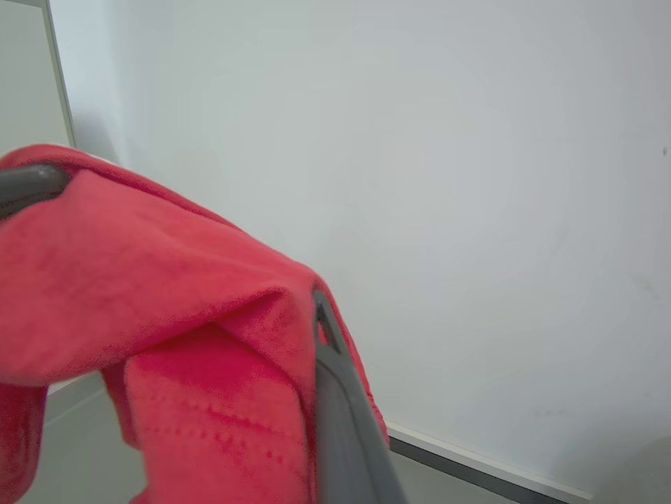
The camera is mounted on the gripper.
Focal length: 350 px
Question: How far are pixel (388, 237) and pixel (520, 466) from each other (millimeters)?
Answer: 471 millimeters

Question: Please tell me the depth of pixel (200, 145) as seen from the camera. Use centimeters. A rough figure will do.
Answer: 73 centimeters

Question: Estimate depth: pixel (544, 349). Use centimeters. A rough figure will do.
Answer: 52 centimeters

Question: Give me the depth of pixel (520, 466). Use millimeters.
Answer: 592 millimeters

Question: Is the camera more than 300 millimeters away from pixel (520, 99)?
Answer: Yes

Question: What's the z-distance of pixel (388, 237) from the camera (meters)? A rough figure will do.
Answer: 0.59 meters

